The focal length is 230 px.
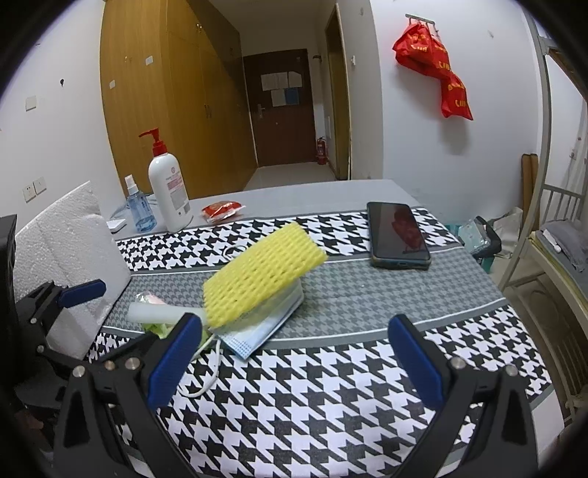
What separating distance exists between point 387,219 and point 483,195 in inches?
62.33

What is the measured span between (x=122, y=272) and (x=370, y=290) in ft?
1.086

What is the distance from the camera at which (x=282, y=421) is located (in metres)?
0.126

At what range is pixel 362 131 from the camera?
1431 mm

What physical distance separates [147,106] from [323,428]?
1.689 m

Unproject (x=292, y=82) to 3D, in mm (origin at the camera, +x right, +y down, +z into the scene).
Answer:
(-30, -2675, 2869)

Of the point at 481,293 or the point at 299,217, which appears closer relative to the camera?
the point at 481,293

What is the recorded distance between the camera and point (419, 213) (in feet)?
1.135

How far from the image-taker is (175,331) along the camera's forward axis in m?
0.087

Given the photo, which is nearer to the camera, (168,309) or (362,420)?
(362,420)

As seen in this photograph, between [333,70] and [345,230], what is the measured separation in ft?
8.585

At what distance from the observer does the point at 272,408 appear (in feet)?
0.443

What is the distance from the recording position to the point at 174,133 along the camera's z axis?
1.167 meters

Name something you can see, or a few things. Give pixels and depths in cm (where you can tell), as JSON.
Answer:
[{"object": "blue face mask", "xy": [257, 336], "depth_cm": 17.7}, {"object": "yellow foam net", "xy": [263, 274]}, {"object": "worktop", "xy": [368, 386], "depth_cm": 14.1}]

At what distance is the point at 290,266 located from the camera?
18.0cm

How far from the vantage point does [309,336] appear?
0.187 metres

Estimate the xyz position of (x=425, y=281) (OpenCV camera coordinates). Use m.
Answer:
(0.146, 0.035, 0.219)

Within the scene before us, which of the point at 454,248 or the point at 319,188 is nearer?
the point at 454,248
